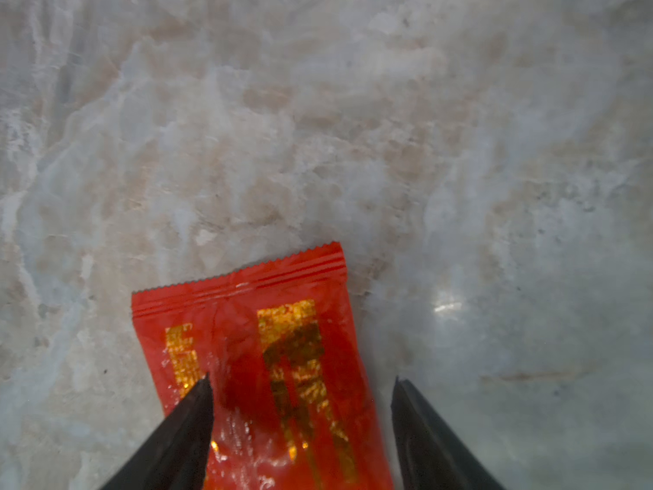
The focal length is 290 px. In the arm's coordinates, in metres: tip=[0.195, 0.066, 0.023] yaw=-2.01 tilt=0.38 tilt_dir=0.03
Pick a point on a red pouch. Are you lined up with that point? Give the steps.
Red pouch: pixel (257, 326)
Where the gripper would land: (300, 397)
Gap right in the picture ~ -0.015 m
Gap up in the picture ~ 0.021 m
Picture right, in the arm's axes = (cos(yaw), sin(yaw)) = (cos(-2.01), sin(-2.01)) = (-0.425, -0.905)
Picture up, in the arm's axes = (-sin(yaw), cos(yaw)) = (0.905, -0.425)
Move = gap right * picture right + gap up * picture up = -0.015 * (-0.425, -0.905) + 0.021 * (0.905, -0.425) = (0.025, 0.005) m
Goal = tip + move = (0.195, 0.066) + (0.025, 0.005) = (0.220, 0.071) m
Length of the move = sqrt(0.025**2 + 0.005**2) = 0.025 m
Lined up (within 0.02 m)? 0.025 >= 0.02, so no
